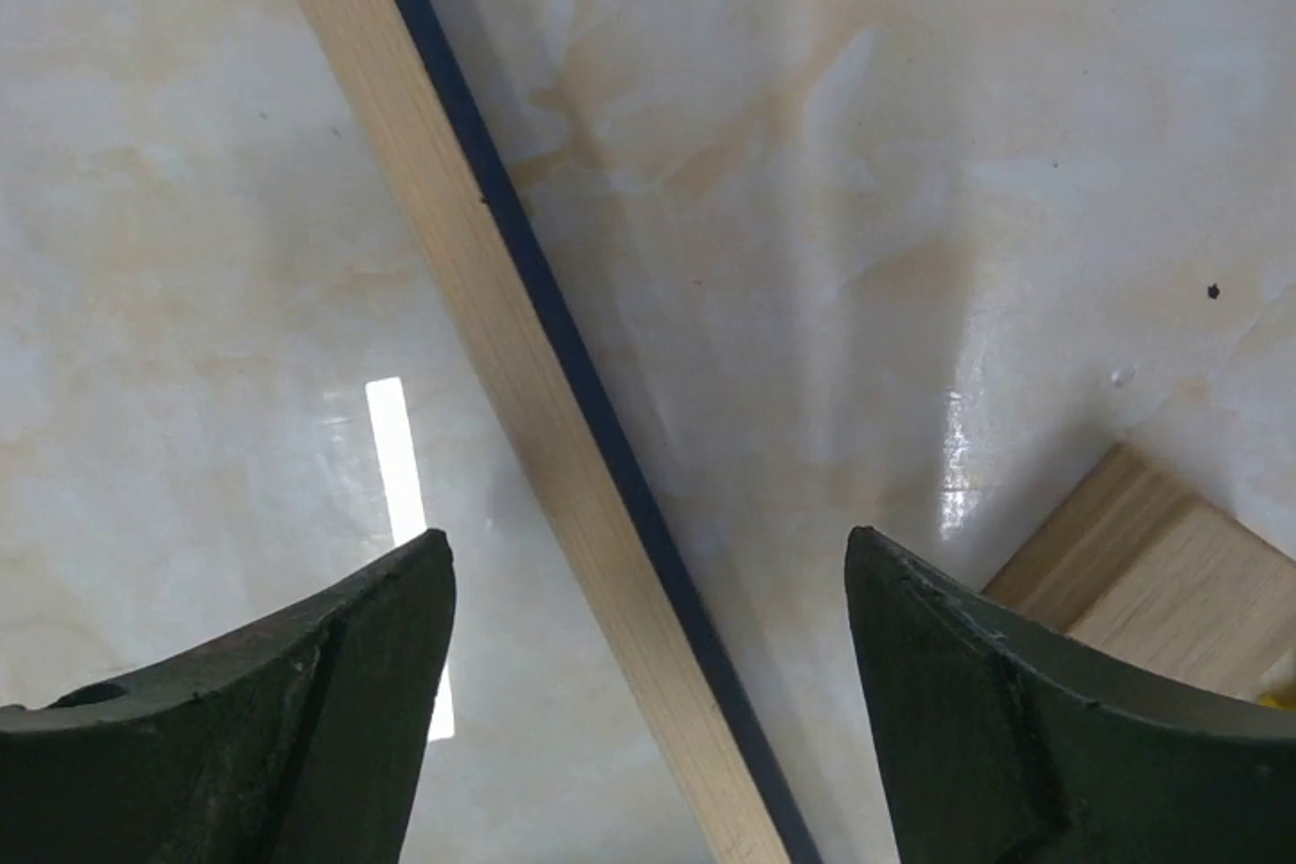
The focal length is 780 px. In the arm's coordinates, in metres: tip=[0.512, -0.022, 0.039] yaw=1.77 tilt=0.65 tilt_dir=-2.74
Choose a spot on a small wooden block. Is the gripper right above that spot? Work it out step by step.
Small wooden block: at (1143, 575)
Going straight down, the gripper lands at: (660, 519)
Offset right in the picture: about 0.083 m
Offset up in the picture: about 0.006 m (measured in the arm's xy plane; from this camera angle, the point appears below the landing spot)
Picture right, in the arm's axes = (cos(yaw), sin(yaw)) = (cos(1.77), sin(1.77)) = (-0.198, 0.980)
Picture up, in the arm's axes = (-sin(yaw), cos(yaw)) = (-0.980, -0.198)
Move = offset right * picture right + offset up * picture up = 0.083 * (-0.198, 0.980) + 0.006 * (-0.980, -0.198) = (-0.022, 0.080) m
Goal = tip + move = (0.512, -0.022) + (-0.022, 0.080) = (0.490, 0.058) m
Length of the move = sqrt((-0.022)^2 + 0.080^2) = 0.083 m
Lined up (within 0.02 m)? 0.083 >= 0.02, so no
